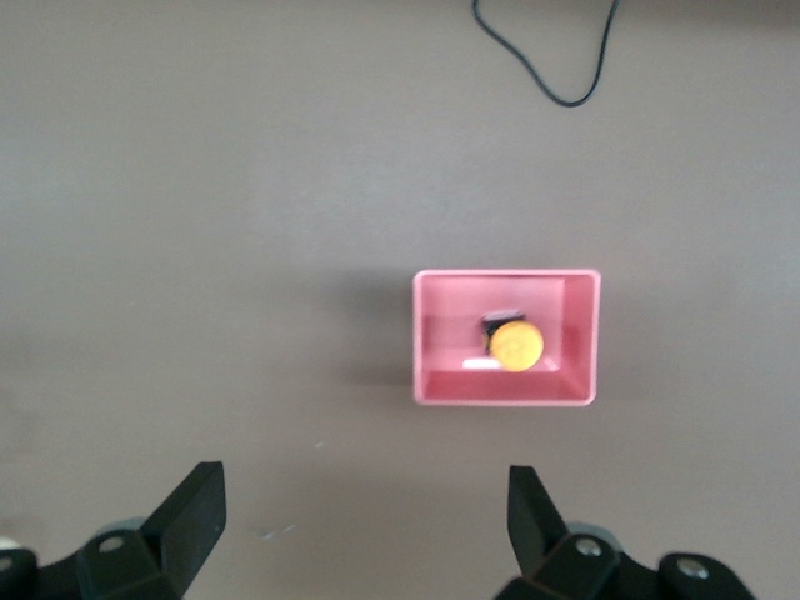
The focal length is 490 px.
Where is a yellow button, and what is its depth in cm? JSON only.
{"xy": [515, 344], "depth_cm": 37.0}
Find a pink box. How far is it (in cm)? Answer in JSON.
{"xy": [559, 300], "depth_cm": 44.7}
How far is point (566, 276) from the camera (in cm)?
41.1
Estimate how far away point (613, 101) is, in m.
0.427
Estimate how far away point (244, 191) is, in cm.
45.0
